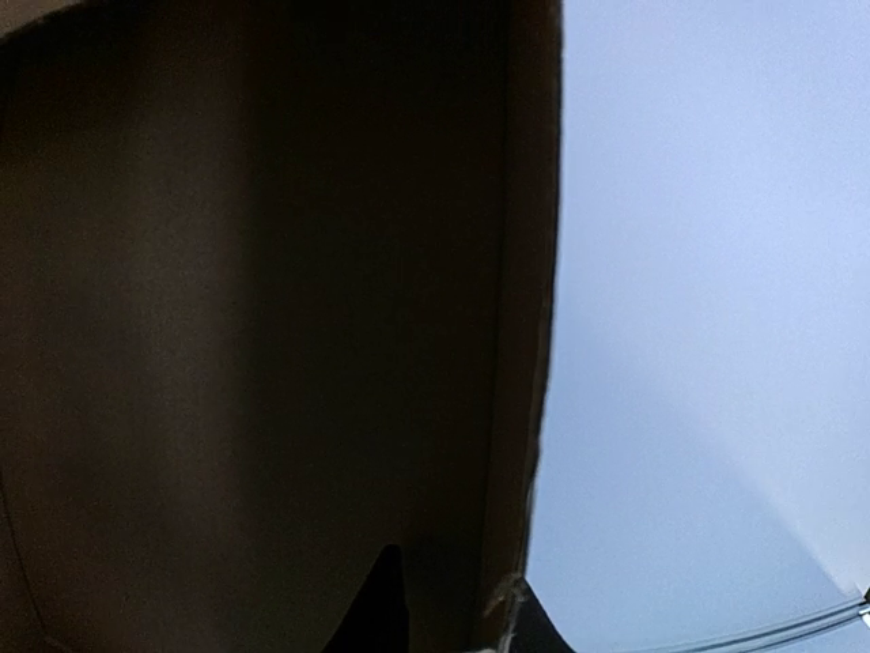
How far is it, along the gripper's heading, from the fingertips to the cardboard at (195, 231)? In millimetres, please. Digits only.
48
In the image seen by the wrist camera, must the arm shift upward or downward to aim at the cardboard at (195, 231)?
up
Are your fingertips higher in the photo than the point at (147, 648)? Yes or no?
yes
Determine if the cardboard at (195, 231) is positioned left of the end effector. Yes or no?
yes
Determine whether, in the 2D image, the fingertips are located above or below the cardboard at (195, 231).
below
